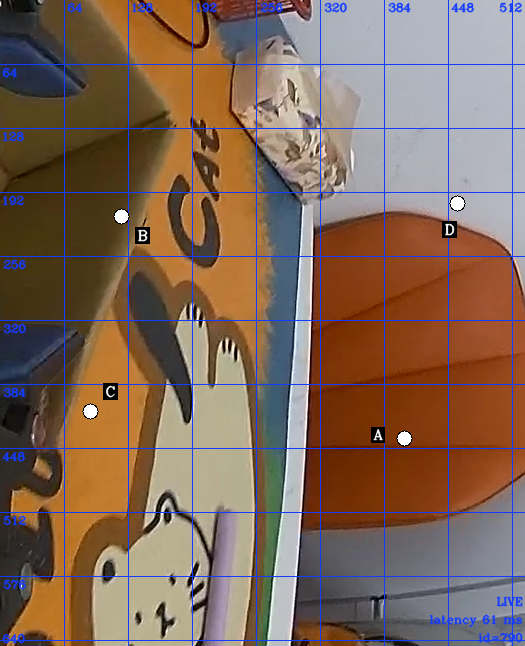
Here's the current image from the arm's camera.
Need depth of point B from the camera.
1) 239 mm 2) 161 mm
1
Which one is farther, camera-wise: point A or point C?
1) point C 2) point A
2
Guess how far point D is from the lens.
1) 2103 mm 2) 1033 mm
2
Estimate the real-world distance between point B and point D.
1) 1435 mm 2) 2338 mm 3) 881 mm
3
